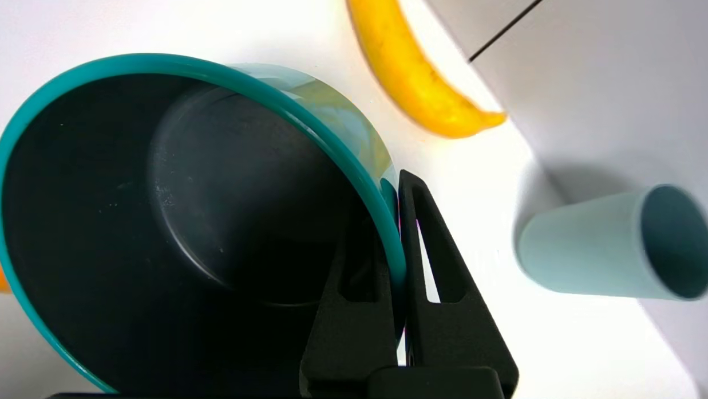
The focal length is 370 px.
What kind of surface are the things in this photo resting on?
A plain white surface
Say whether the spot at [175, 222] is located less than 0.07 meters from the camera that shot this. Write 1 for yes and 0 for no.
0
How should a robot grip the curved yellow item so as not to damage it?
Gently, around its middle
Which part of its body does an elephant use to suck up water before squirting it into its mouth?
An elephant uses its trunk.
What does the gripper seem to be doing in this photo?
It seems to be gripping the rim of a dark container with a teal edge, perhaps to pick it up or move it.
